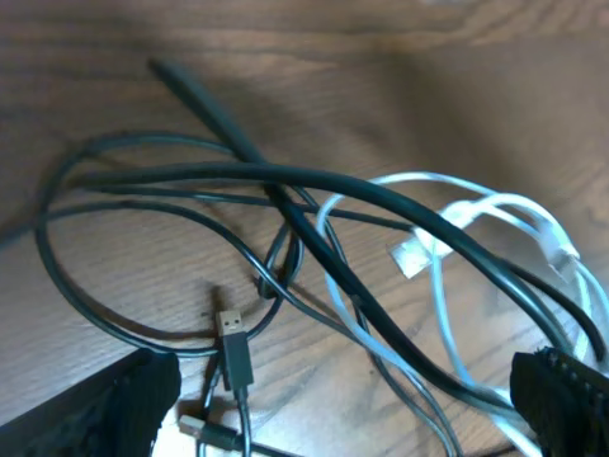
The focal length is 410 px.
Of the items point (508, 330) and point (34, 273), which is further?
point (508, 330)

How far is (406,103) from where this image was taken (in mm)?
307

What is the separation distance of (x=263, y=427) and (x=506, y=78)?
0.35 metres

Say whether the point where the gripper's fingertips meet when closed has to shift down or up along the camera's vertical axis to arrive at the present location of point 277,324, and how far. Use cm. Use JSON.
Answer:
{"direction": "down", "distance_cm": 2.4}

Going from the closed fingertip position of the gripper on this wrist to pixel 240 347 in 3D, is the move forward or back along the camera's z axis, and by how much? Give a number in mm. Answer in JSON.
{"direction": "forward", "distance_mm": 134}

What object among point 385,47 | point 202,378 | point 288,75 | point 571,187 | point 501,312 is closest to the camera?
point 202,378

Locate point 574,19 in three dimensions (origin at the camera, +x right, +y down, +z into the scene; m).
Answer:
(0.292, -0.227, 0.414)

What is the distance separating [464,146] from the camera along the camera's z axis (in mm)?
329

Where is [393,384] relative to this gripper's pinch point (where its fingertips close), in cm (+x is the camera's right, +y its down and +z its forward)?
(5.3, 7.4, 18.5)

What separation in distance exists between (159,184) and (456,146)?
226mm

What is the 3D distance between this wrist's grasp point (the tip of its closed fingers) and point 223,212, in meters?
0.17

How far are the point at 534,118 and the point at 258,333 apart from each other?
32.2 cm

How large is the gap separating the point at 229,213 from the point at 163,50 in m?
0.10

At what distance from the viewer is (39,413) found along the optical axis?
0.07 m

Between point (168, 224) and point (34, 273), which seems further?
point (168, 224)

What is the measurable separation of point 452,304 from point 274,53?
0.22 m

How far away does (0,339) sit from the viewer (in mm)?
199

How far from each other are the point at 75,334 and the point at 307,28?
22.8 centimetres

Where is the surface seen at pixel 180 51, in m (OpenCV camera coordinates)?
(-0.070, -0.101, 0.243)

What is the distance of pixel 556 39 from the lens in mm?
397

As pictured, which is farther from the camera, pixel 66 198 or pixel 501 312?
pixel 501 312

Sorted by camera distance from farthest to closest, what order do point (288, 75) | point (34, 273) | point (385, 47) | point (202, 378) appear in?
point (385, 47) > point (288, 75) > point (202, 378) > point (34, 273)

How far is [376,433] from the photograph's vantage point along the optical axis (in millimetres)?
270

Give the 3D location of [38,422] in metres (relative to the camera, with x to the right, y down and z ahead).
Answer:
(-0.040, 0.029, 0.066)

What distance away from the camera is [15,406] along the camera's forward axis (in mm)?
199

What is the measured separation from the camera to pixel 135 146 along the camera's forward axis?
229mm

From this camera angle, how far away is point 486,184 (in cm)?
33.4
